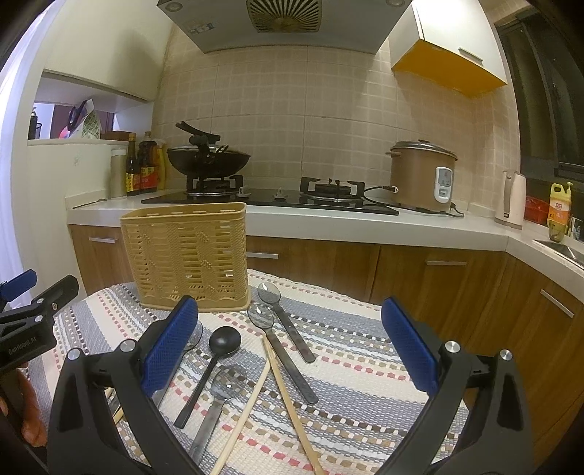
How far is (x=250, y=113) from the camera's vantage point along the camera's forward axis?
3.045ft

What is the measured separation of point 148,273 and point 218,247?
0.120 m

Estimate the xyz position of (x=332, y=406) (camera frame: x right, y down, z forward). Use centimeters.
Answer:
(3.8, 15.6, 16.3)

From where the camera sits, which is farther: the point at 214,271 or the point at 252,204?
the point at 252,204

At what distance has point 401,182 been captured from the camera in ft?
2.379

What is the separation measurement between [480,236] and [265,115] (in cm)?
96.9

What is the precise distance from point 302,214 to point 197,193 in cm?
39.8

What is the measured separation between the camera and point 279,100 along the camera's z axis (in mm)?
904

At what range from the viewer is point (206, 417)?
0.466ft

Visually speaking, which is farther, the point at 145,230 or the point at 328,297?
the point at 328,297

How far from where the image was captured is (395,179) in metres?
0.762

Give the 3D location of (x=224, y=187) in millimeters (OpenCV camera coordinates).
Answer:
(-230, -173, 742)

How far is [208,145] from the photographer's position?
0.537 metres

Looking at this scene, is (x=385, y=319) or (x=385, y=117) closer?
(x=385, y=319)

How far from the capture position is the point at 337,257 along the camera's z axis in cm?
49.2

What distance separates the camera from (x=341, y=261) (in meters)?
0.495

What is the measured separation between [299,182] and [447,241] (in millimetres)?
705
